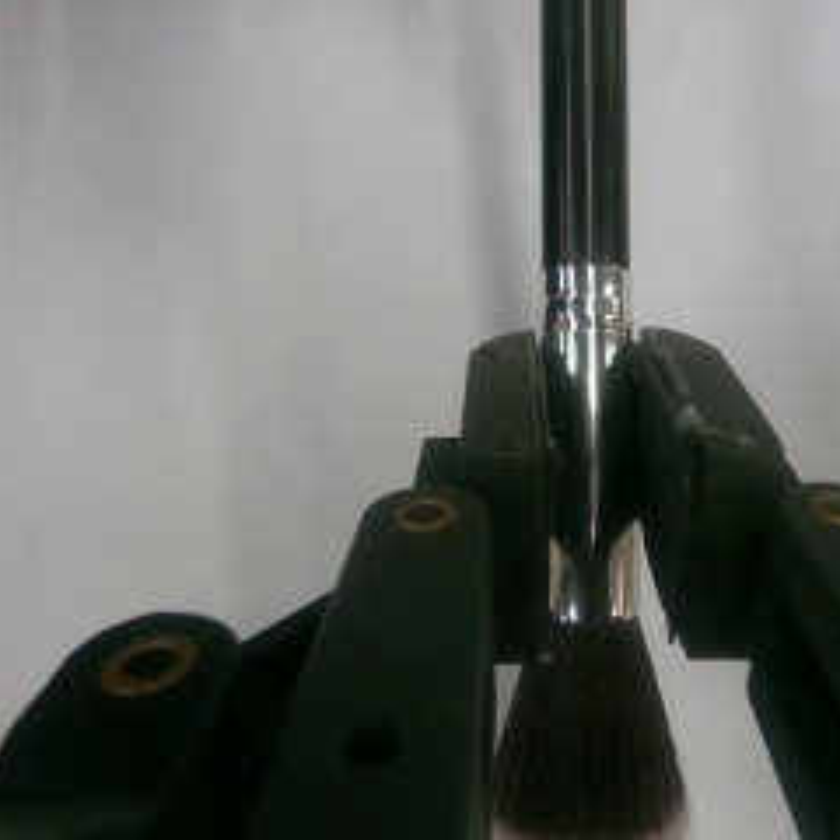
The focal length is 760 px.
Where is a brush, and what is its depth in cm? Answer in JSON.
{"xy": [589, 782], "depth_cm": 8.5}
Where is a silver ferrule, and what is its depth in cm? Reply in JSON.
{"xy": [589, 327], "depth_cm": 9.1}
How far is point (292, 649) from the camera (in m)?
0.07
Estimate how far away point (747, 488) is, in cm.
7.5
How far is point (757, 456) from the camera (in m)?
0.07
